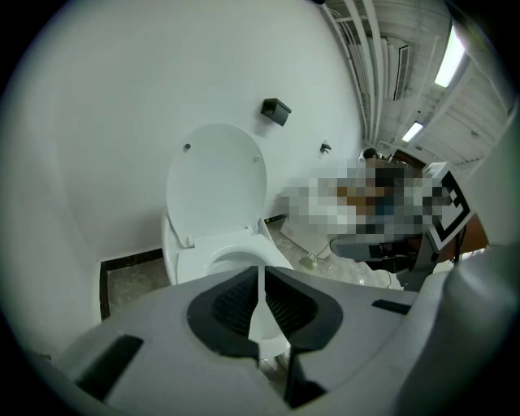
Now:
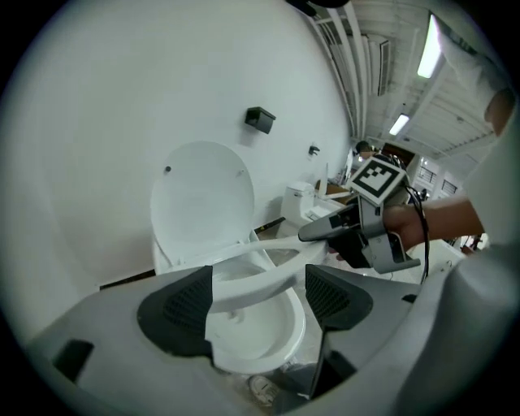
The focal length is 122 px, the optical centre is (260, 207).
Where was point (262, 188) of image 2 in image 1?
[271, 181]
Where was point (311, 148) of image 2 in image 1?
[323, 145]
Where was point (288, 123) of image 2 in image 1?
[302, 118]
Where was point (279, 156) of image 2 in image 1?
[291, 150]
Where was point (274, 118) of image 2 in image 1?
[289, 111]
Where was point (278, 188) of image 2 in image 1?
[288, 181]
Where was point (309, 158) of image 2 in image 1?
[320, 156]
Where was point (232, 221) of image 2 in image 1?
[244, 206]
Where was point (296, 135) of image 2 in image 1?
[310, 131]
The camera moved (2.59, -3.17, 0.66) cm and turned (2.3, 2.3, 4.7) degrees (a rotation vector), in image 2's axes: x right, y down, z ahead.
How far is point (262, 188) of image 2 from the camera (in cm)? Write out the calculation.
Match in image 1: (271, 181)
Lens distortion: small
Without the rotation = (271, 181) rotated by (-2.3, -2.3, -4.7) degrees = (264, 186)
Disparity in x = 264 - 262 = 2 px, too small to triangulate
Depth ≈ 109.3 cm
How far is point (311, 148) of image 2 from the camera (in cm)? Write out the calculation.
Match in image 1: (323, 145)
Lens distortion: too large to triangulate
Depth ≈ 149.2 cm
